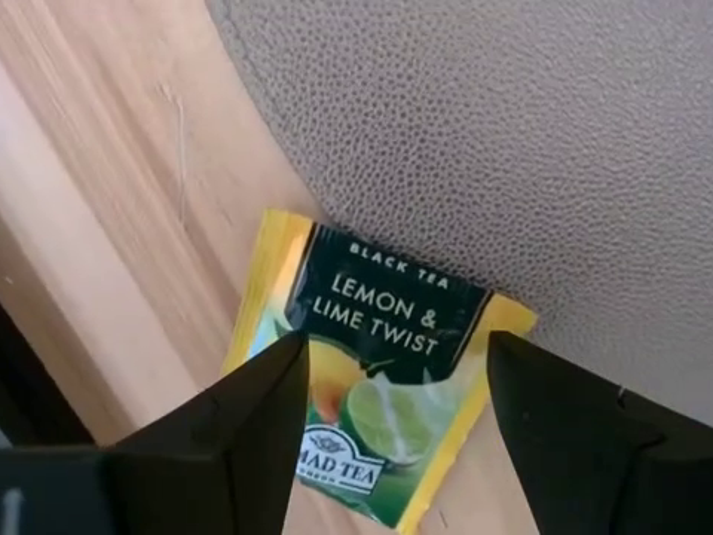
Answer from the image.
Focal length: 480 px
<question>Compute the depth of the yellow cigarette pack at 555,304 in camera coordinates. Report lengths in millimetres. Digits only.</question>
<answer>no yellow cigarette pack in view</answer>
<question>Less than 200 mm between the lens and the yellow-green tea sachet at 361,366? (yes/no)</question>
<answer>yes</answer>
